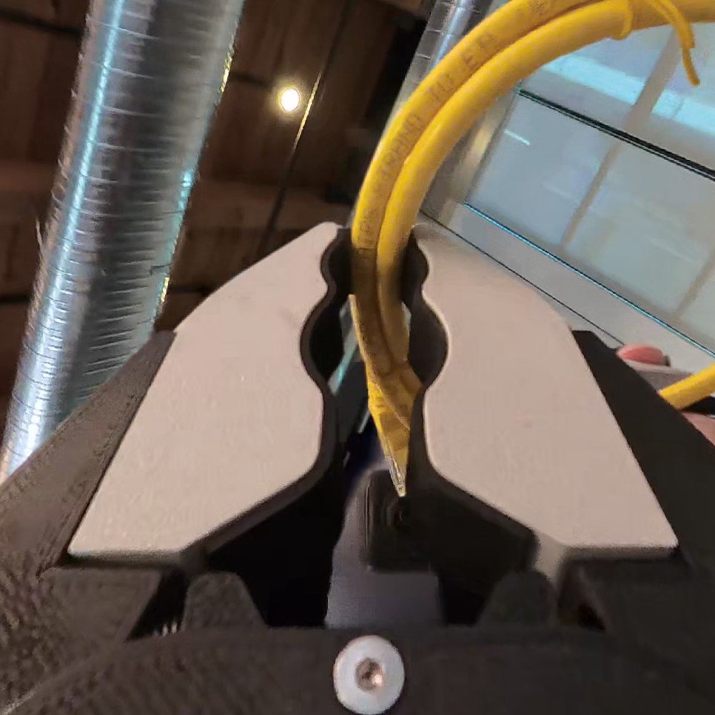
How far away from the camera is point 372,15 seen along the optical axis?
2916 millimetres

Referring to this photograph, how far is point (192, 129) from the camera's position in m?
1.955

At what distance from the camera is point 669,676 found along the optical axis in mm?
55

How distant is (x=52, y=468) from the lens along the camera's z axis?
77mm

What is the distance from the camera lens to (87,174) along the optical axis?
1.886 meters

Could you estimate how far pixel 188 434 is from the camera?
0.081 m

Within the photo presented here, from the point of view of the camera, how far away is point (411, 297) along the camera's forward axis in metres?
0.122
